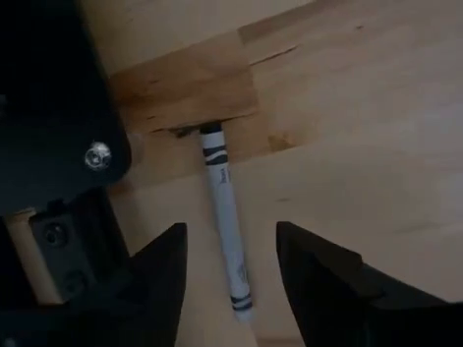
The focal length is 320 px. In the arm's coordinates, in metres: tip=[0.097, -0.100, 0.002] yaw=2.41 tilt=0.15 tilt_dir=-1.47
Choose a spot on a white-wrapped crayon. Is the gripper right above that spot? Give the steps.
White-wrapped crayon: at (224, 221)
Spot straight below the gripper: (237, 215)
Error right in the picture ~ -0.004 m
Error up in the picture ~ -0.003 m
Picture right, in the arm's axes = (cos(yaw), sin(yaw)) = (cos(2.41), sin(2.41)) = (-0.744, 0.668)
Picture up, in the arm's axes = (-sin(yaw), cos(yaw)) = (-0.668, -0.744)
Move = error right * picture right + error up * picture up = -0.004 * (-0.744, 0.668) + (-0.003) * (-0.668, -0.744) = (0.005, 0.000) m
Target = tip + move = (0.097, -0.100) + (0.005, 0.000) = (0.102, -0.100) m
Distance to move = sqrt(0.005**2 + 0.000**2) = 0.005 m
Lined up (within 0.02 m)? 0.005 < 0.02, so yes
